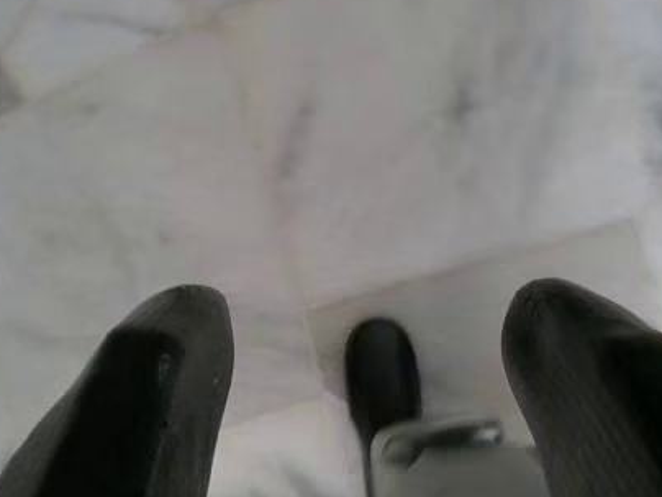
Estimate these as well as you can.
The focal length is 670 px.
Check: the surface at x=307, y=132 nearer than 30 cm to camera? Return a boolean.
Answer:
false
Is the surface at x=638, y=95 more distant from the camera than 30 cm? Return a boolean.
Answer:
true
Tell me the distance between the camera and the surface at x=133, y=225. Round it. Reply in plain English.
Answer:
It's roughly 70 cm from the lens.
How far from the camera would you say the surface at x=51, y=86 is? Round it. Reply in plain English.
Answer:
That's 72 cm.
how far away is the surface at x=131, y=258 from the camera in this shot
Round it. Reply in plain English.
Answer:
Looks like 70 cm.
